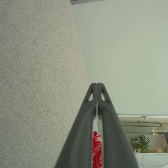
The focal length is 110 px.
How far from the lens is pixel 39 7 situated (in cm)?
18.6

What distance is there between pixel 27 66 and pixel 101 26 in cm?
57.9

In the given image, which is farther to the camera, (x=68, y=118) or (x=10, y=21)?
(x=68, y=118)

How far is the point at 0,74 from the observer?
0.135m

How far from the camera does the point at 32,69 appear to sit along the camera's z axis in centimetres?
17.5

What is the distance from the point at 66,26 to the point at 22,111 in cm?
21.5

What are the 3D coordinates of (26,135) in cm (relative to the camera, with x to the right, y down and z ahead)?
(-8.4, 7.6, 17.4)

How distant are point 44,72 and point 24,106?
0.063 m

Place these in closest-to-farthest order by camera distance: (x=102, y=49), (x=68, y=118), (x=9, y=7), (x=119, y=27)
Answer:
(x=9, y=7)
(x=68, y=118)
(x=119, y=27)
(x=102, y=49)

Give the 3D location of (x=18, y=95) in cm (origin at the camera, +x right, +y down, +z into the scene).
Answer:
(-8.7, 1.5, 15.7)

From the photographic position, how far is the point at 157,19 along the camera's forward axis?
0.552 meters

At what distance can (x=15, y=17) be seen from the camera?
5.81 inches

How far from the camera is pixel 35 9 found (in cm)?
17.6

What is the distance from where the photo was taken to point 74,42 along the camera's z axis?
32.4 cm

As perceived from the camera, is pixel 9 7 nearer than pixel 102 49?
Yes

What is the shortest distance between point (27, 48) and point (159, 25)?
0.688m

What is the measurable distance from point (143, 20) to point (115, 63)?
0.284 metres

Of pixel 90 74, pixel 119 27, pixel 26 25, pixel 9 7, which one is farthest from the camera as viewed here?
pixel 90 74

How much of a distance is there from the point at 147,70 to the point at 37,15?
726 mm

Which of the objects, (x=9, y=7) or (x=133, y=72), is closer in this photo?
(x=9, y=7)

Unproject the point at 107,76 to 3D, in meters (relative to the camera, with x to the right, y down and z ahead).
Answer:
(0.168, -0.055, 0.785)

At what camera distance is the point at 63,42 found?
257 mm

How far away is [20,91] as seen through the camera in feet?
0.523
